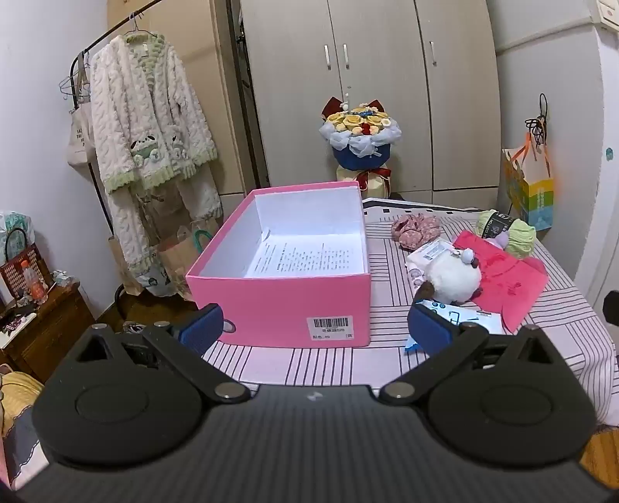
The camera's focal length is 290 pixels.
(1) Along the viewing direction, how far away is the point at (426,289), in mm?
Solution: Maybe 354 mm.
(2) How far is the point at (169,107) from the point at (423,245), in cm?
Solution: Approximately 112.2 cm.
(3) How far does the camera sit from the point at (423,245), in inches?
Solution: Maybe 18.8 in.
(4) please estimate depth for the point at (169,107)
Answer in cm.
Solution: The point at (169,107) sits about 102.6 cm away.
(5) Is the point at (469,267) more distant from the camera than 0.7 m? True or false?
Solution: false
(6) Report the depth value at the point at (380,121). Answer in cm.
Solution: About 88.0 cm.
